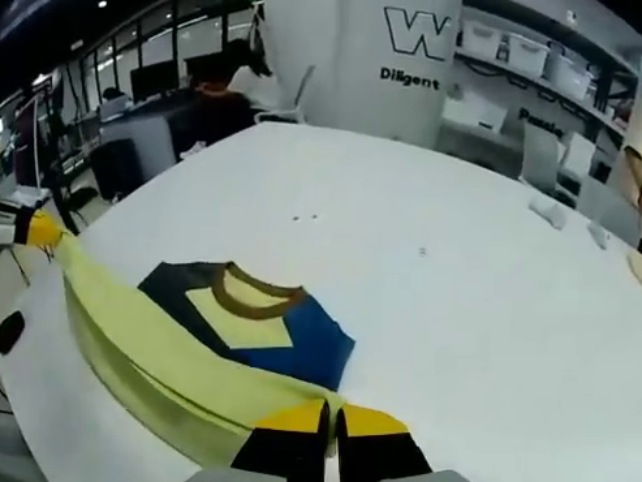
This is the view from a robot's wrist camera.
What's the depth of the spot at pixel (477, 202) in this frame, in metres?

0.604m.

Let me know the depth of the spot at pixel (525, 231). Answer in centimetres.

52.8cm or so.

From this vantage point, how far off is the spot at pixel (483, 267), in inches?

I'd say 16.4in.

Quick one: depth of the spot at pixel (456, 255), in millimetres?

Depth: 437mm.

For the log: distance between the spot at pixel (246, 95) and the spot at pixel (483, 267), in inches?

roughly 77.0in

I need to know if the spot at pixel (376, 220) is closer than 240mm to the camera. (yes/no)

no

